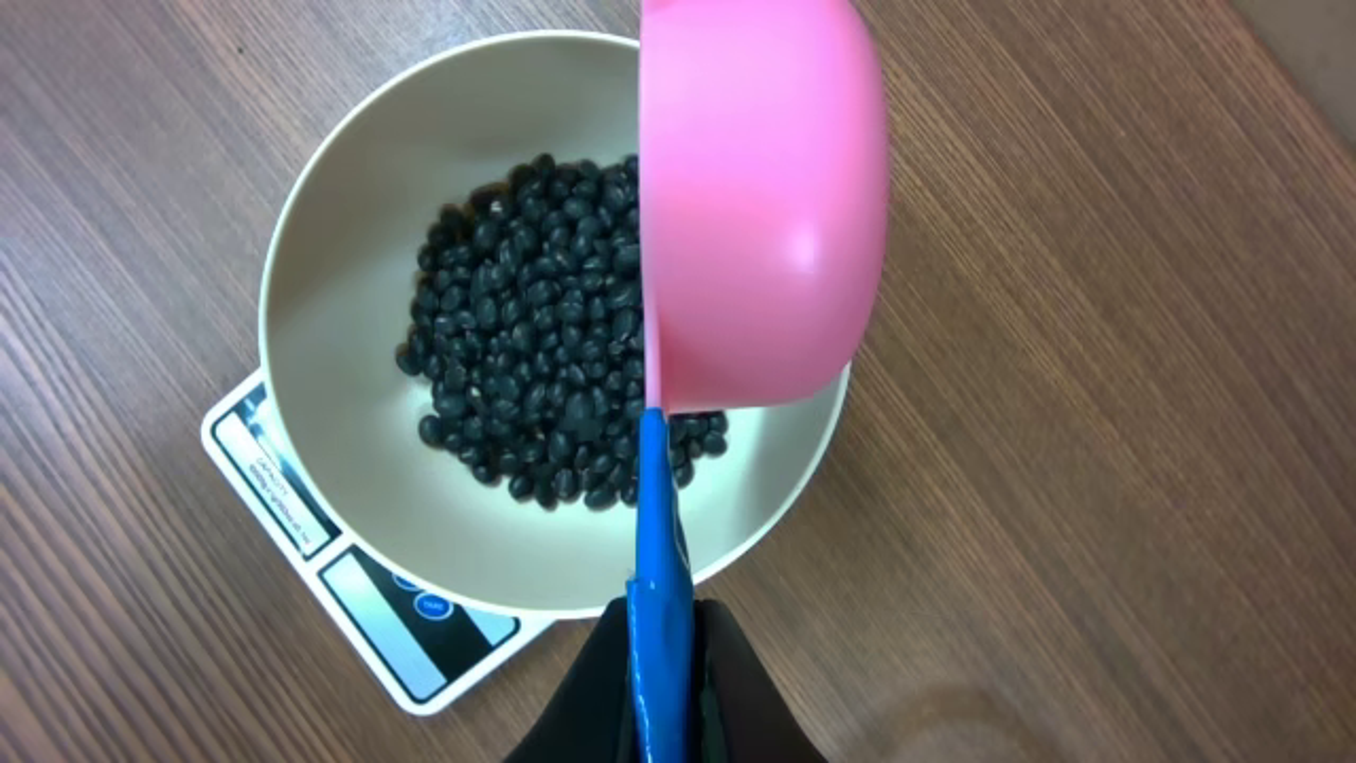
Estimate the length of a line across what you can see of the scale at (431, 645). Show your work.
Physical size ~ 15.2 cm
Edge pixels: (202, 428), (488, 674)
Apparent size = sqrt((488 - 202)**2 + (674 - 428)**2) = 377 px
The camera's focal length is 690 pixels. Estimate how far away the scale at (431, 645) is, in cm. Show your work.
Depth = focal length * physical size / apparent size = 690 * 15.2 / 377 = 27.8 cm
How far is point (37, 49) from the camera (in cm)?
29.9
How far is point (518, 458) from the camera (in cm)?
24.8
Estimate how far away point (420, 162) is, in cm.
22.3
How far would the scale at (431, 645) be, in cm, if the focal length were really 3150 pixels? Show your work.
Depth = focal length * physical size / apparent size = 3150 * 15.2 / 377 = 127.0 cm
